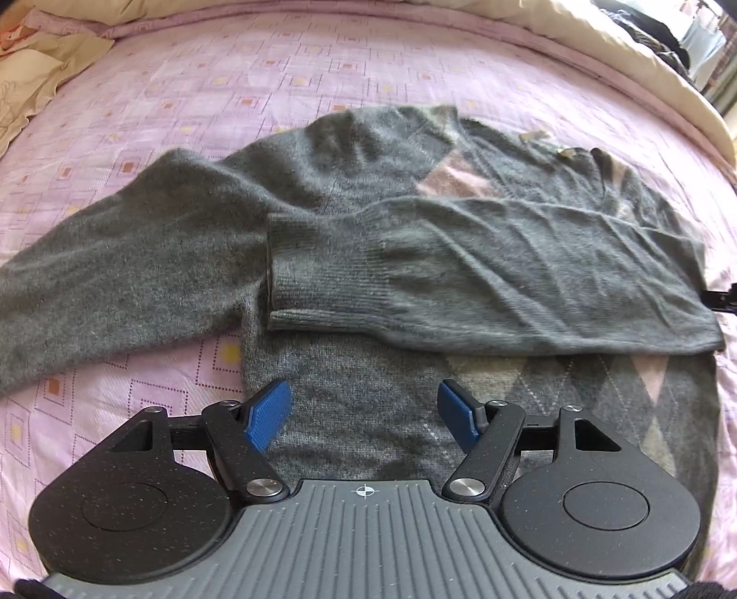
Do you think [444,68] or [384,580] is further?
[444,68]

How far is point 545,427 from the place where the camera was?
84 millimetres

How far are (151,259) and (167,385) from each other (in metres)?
0.075

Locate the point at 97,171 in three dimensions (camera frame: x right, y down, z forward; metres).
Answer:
(-0.224, -0.114, 0.208)

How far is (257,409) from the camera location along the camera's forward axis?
0.342 ft

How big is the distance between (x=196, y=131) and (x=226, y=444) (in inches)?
10.12

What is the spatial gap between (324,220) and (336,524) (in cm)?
16.7

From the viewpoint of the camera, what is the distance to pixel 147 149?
21.9 centimetres

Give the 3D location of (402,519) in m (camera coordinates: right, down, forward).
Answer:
(0.007, 0.038, 0.053)

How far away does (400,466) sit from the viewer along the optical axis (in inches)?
5.91

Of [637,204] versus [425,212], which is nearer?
[425,212]

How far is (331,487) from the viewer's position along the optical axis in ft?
0.204

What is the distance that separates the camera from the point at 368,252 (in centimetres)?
18.8

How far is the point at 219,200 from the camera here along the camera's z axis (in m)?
0.187

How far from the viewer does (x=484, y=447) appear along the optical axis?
75 mm

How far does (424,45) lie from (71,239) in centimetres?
42.6

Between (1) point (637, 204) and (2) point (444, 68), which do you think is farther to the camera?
(2) point (444, 68)
